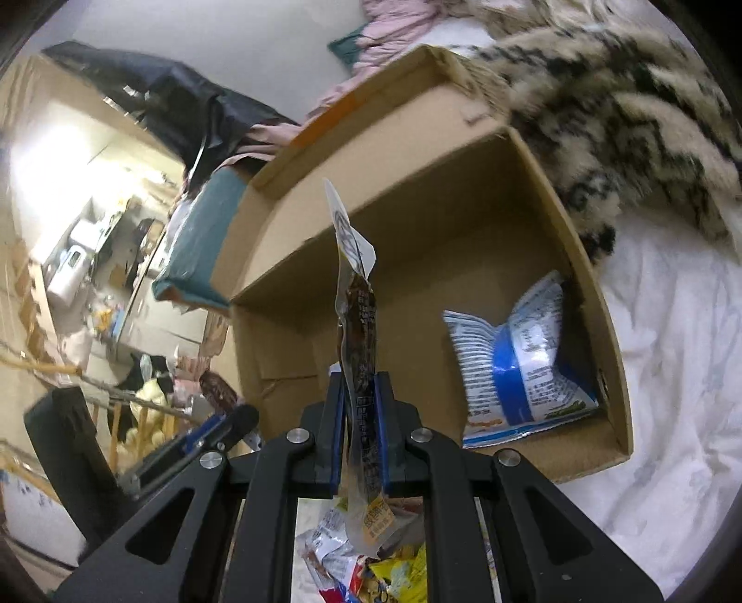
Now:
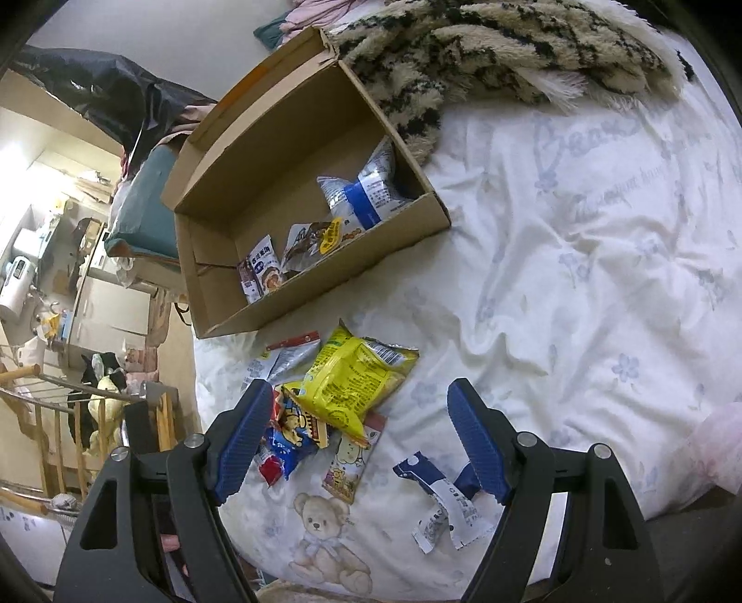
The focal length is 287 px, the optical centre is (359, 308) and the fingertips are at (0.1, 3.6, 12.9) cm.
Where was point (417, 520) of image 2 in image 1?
out of view
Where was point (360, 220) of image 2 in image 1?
[505, 412]
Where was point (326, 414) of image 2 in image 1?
out of view
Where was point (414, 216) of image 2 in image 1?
[584, 442]
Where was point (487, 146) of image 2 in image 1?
[665, 303]
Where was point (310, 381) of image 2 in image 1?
[406, 587]
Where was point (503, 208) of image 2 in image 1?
[668, 411]
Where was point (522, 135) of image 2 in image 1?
[704, 296]
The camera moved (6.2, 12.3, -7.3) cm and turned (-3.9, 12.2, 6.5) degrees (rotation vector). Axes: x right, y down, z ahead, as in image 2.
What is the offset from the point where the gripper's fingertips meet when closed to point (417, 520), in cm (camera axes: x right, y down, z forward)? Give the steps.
Match in image 1: out of view, so can't triangulate
Depth ≈ 18.4 cm
Right of the camera ≈ 4.7 cm
Down from the camera ≈ 17.4 cm
Offset = (right, down, depth) − fingertips = (4.7, 17.4, 18.4) − (0.1, 3.6, 12.9) = (4.6, 13.8, 5.5) cm
Would the fingertips close on that exact spot? no
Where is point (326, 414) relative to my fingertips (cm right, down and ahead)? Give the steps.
Match in image 1: out of view, so can't triangulate
Depth ≈ 20.6 cm
Right of the camera ≈ -2.5 cm
Down from the camera ≈ 8.1 cm
Offset = (right, down, depth) − fingertips = (-2.5, 8.1, 20.6) − (0.1, 3.6, 12.9) = (-2.6, 4.5, 7.7) cm
Would the fingertips close on that exact spot? no
